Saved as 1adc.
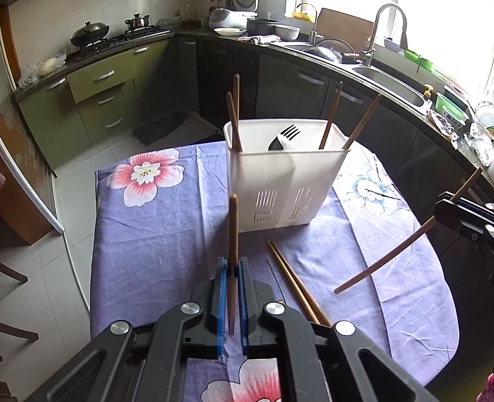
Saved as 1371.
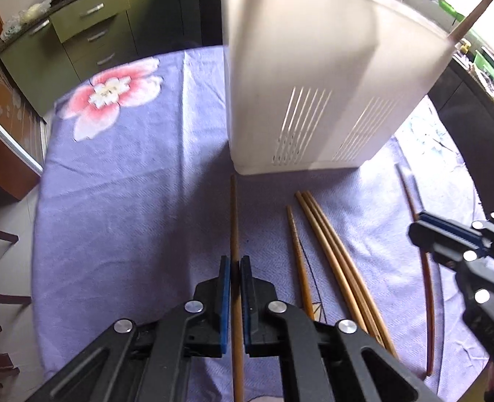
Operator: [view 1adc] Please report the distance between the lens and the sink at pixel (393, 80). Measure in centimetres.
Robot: About 86.1 cm.
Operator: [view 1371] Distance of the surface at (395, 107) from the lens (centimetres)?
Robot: About 12.1 cm.
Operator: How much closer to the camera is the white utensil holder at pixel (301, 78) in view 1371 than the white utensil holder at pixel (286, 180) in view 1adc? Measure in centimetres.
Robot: 16.2 cm.
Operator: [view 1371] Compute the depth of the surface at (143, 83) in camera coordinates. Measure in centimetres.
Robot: About 24.0 cm.
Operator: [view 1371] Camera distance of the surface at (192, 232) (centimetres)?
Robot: About 16.9 cm.
